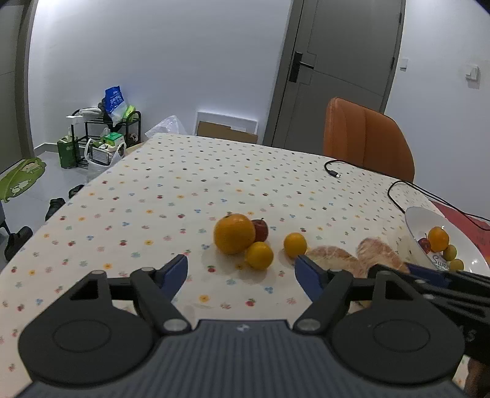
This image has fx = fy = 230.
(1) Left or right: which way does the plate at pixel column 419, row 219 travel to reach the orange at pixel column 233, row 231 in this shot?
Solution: left
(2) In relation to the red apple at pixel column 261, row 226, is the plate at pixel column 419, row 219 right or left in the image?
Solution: right
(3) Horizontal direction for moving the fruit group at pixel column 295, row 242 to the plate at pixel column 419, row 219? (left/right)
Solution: right
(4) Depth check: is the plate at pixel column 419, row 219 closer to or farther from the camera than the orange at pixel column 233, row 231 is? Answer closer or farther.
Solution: farther
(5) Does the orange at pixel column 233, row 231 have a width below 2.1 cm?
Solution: no
